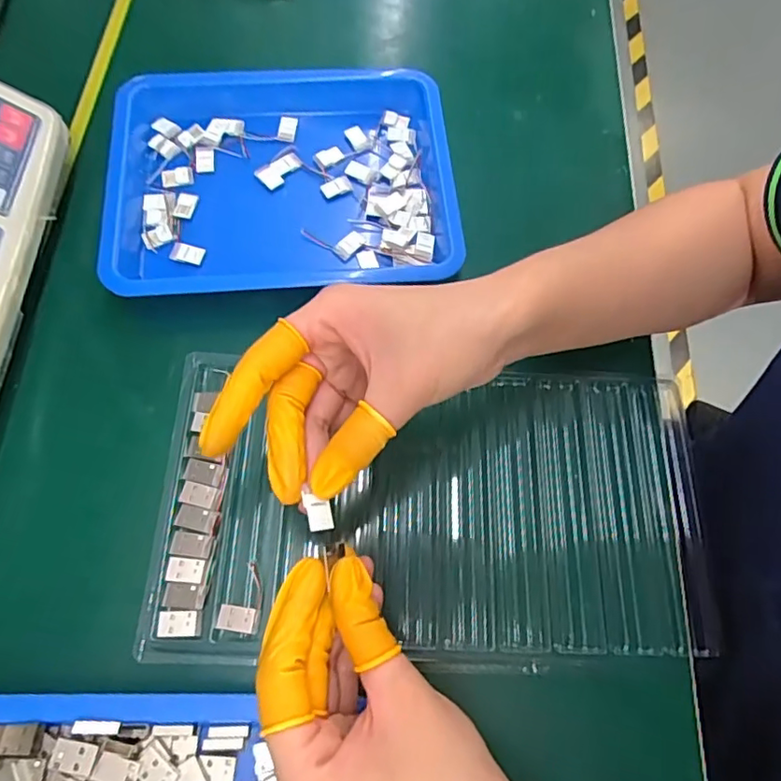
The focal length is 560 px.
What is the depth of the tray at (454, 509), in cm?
30.7
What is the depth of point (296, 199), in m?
0.354
